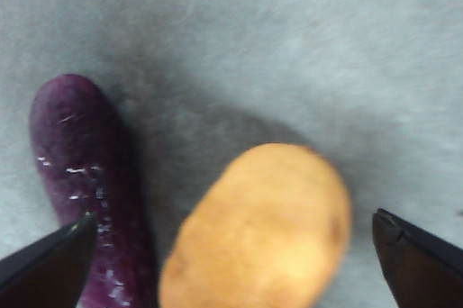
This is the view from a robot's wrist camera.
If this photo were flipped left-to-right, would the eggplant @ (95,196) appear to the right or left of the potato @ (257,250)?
Right
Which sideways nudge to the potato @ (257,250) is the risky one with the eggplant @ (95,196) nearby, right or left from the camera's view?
Left
